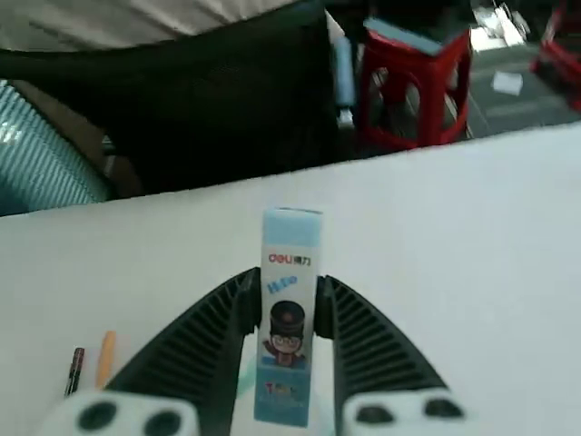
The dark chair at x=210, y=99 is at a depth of 580 millimeters.
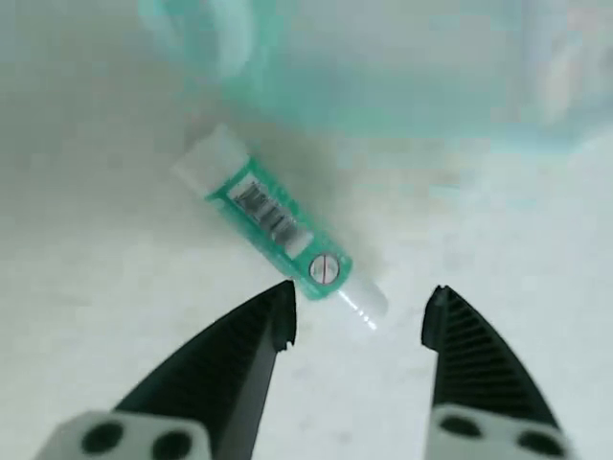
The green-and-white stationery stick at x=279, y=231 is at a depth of 148 millimeters.
